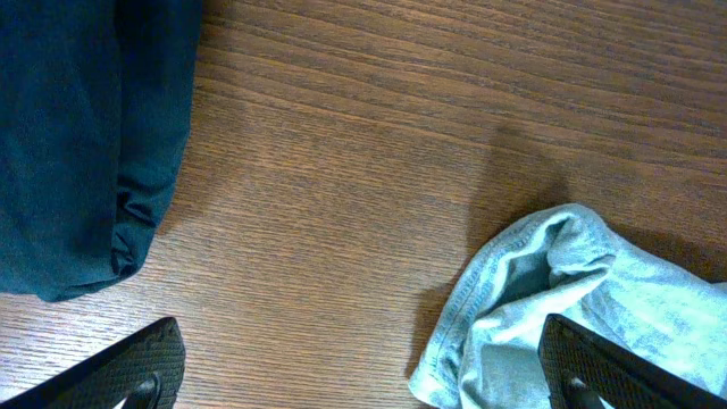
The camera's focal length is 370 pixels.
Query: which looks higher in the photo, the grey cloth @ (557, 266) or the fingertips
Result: the grey cloth @ (557, 266)
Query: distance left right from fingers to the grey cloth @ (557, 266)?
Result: right by 7.9 cm
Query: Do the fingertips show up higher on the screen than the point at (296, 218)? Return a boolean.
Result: false
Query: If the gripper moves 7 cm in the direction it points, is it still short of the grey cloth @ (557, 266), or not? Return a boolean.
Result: false
